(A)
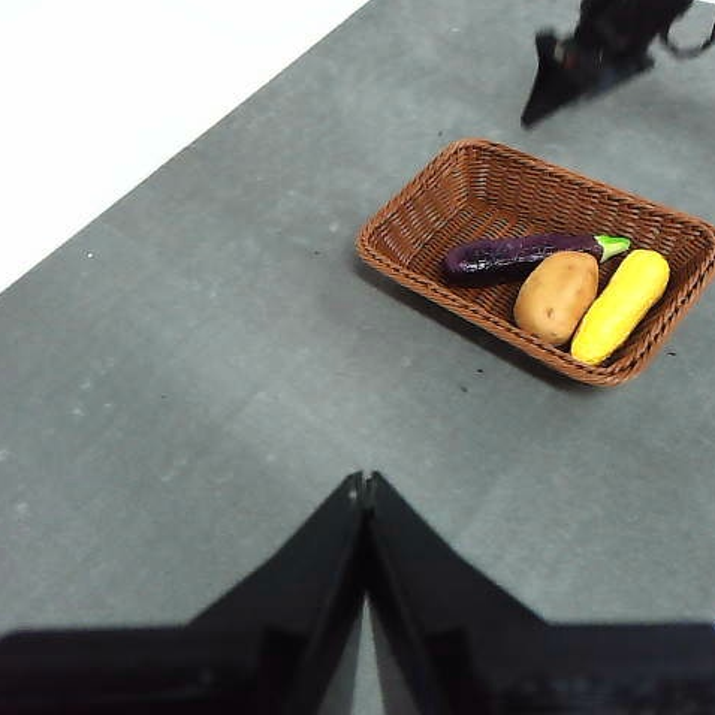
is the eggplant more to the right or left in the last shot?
right
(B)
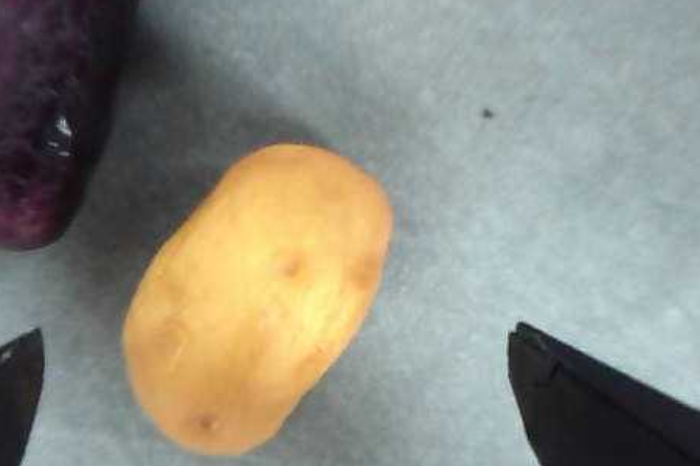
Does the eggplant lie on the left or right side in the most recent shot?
left
